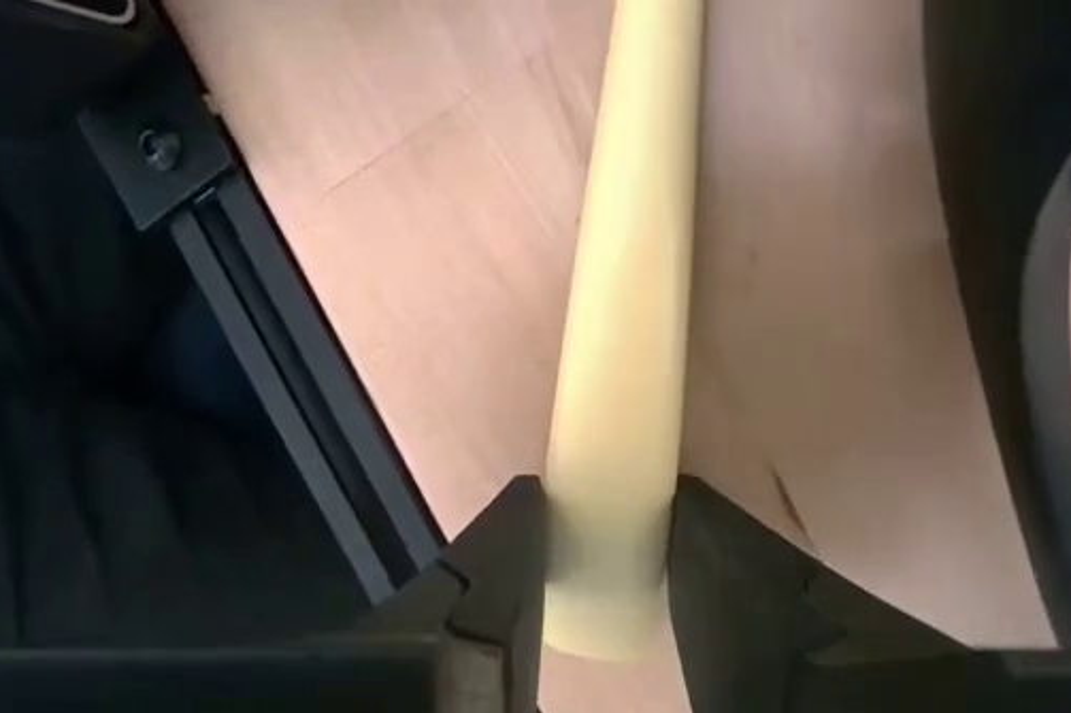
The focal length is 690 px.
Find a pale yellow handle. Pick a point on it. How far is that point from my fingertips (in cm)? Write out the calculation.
Where the fingertips would meet: at (618, 503), depth ≈ 10.9 cm
Pale yellow handle: at (622, 371), depth ≈ 9.2 cm
Ahead = object depth - fingertip depth = 9.2 - 10.9 = -1.7 cm
Right of the fingertips ≈ -0.1 cm
Down from the fingertips ≈ -2.1 cm
Straight-line distance = √(ahead² + right² + down²) = √((-1.7)² + (-0.1)² + (-2.1)²) = 2.7 cm
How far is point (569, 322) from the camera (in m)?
0.094
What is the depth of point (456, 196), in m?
0.098
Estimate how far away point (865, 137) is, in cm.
8.3
